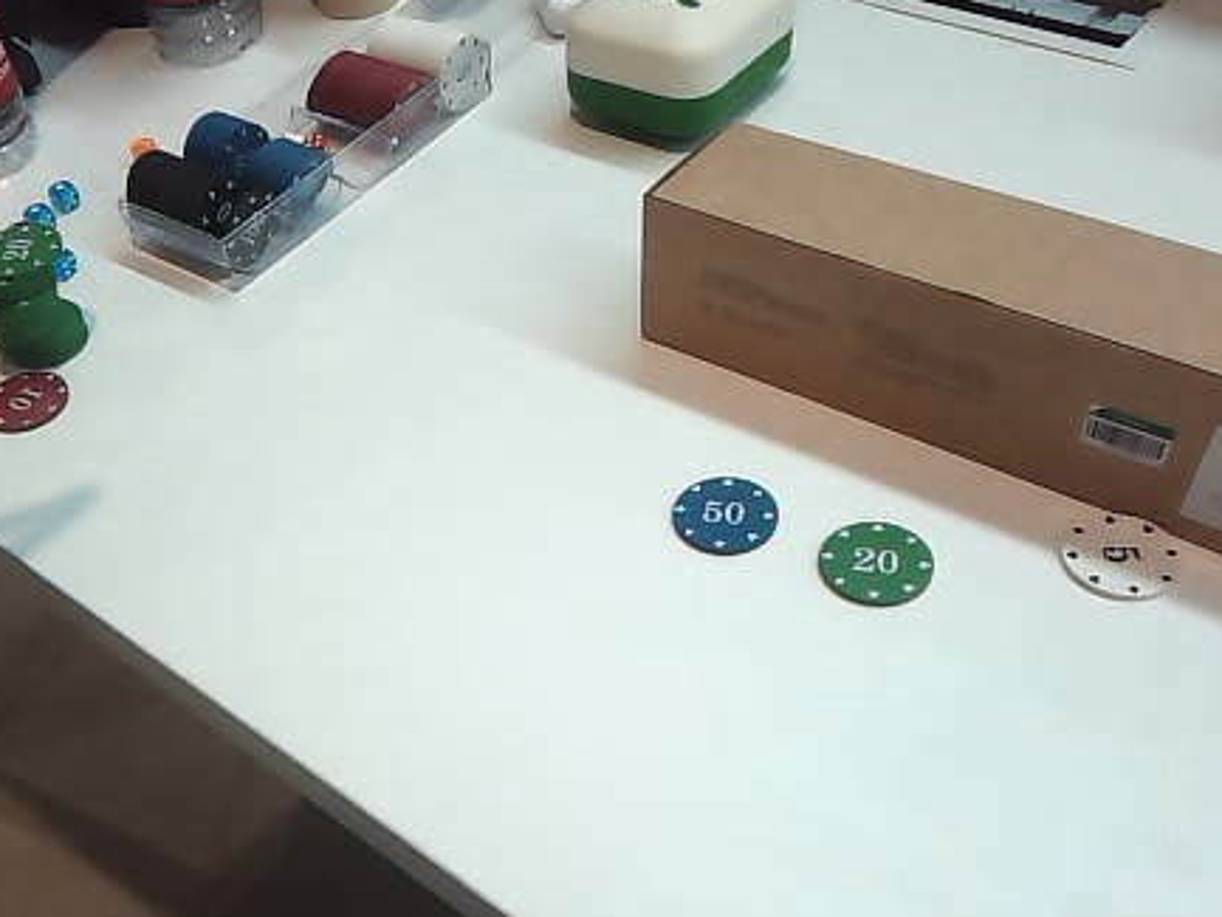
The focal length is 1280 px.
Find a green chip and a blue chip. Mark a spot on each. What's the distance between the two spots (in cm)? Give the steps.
Green chip: at (870, 562), depth ≈ 45.2 cm
Blue chip: at (726, 514), depth ≈ 47.6 cm
Gap in the image plane ≈ 4.9 cm
Depth gap = 47.6 - 45.2 = 2.4 cm
Straight-line distance = √(gap in the image plane² + depth gap²) = √(4.9² + 2.4²) = 5.5 cm
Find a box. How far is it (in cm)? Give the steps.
Pixel: (1141, 373)
Edges: (969, 455), (1060, 212)
Span in pixels = √((1060 - 969)² + (455 - 212)²) = 259 px
Physical span ≈ 8.9 cm
Depth = focal length · physical span / span in pixels = 1280 · 8.9 / 259 = 44.0 cm
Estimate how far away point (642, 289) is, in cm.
53.3
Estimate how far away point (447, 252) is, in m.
0.61
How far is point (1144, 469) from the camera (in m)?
0.44
